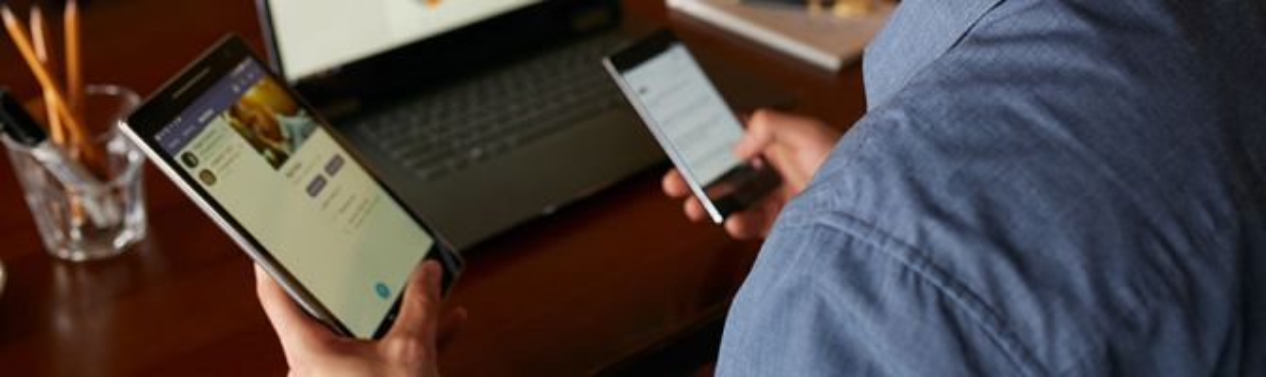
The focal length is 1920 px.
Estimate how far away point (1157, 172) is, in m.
1.022
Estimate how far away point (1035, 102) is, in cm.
103.2
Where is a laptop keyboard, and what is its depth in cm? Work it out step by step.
Pixel: (496, 110)
Endpoints: (381, 149), (605, 72)
Size in the image = sqrt((605 - 381)**2 + (149 - 72)**2) = 237 px
Real size ~ 20.0 cm
Depth = focal length * real size / size in the image = 1920 * 20.0 / 237 = 162.0 cm
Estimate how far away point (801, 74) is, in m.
1.724
